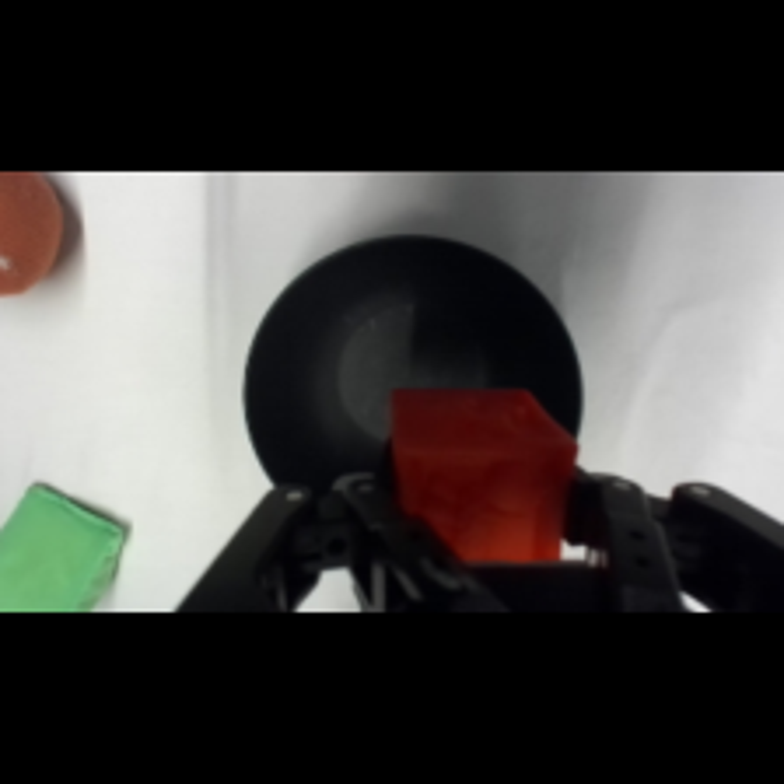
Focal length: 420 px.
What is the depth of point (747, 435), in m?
0.267
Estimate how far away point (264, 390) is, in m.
0.231
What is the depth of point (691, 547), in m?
0.110
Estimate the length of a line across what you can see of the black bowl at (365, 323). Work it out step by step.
Physical span ≈ 16.0 cm
Opposite edges: (247, 388), (558, 318)
Span in the image = sqrt((558 - 247)^2 + (388 - 318)^2) = 319 px
